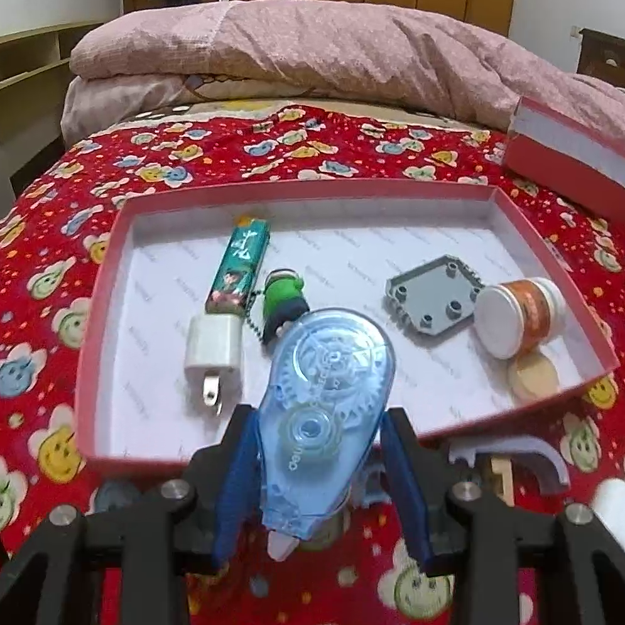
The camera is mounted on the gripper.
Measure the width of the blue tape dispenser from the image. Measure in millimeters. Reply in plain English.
Width-wise, the blue tape dispenser comes in at 35mm.
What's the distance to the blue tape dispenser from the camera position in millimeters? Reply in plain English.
The distance between the camera and the blue tape dispenser comes out to 123mm.
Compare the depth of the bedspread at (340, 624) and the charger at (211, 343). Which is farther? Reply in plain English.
Of the two, the bedspread at (340, 624) and the charger at (211, 343), the farther is the charger.
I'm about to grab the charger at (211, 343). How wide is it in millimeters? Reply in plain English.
In reality, the charger at (211, 343) is 25mm wide.
